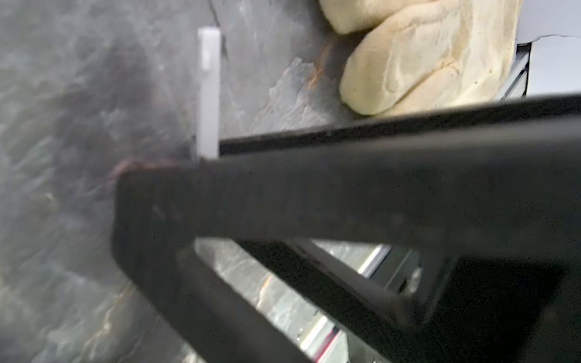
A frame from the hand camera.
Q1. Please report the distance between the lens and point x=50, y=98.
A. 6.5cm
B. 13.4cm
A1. A.

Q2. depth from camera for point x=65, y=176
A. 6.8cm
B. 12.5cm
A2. A.

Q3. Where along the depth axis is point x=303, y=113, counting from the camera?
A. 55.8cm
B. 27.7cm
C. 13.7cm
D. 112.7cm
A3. C.

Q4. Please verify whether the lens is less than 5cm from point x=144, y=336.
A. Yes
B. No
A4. B.

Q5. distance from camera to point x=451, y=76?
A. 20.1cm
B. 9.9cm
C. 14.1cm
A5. A.

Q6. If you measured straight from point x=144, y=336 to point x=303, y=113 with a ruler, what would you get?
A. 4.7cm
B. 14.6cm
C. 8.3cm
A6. C.

